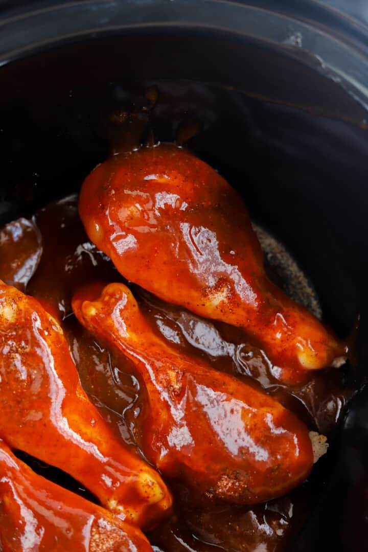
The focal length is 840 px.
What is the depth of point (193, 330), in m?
0.364
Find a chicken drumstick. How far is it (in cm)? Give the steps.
Location: (199, 250)
Opposite edges: (101, 164), (338, 365)
Size in the image = sqrt((338 - 101)**2 + (365 - 164)**2) = 311 px
Physical size ~ 12.8 cm
Distance from the camera = focal length * physical size / size in the image = 840 * 12.8 / 311 = 34.6 cm
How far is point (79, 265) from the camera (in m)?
0.374
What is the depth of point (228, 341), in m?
0.366
